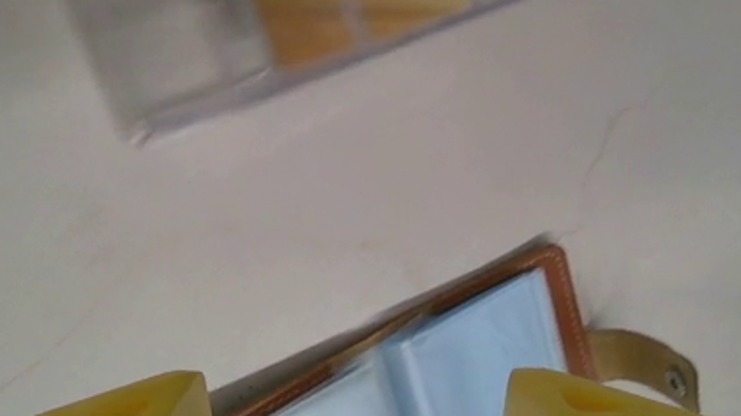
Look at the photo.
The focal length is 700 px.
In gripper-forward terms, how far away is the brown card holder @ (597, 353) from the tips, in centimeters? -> 13.8 centimeters forward.
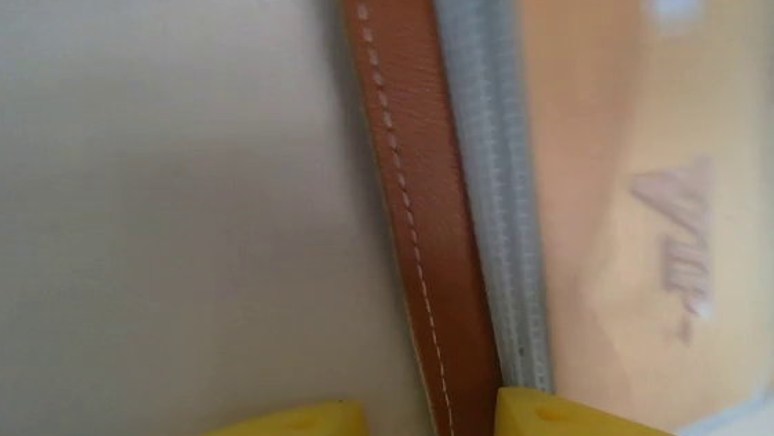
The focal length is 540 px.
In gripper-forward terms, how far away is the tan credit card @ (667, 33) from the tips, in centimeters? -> 2.5 centimeters forward.
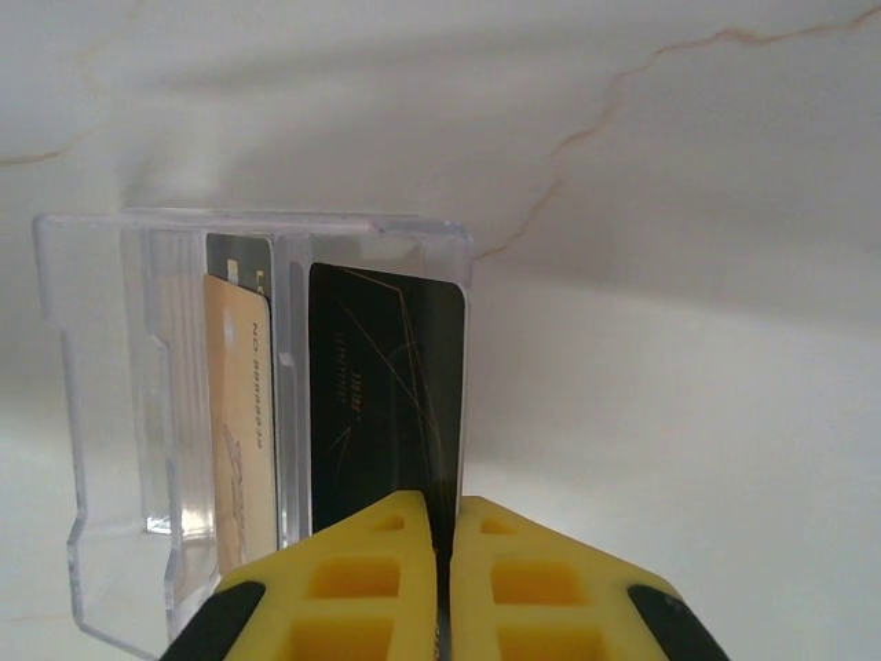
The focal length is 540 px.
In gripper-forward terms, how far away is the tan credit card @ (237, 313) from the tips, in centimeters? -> 4.4 centimeters forward.
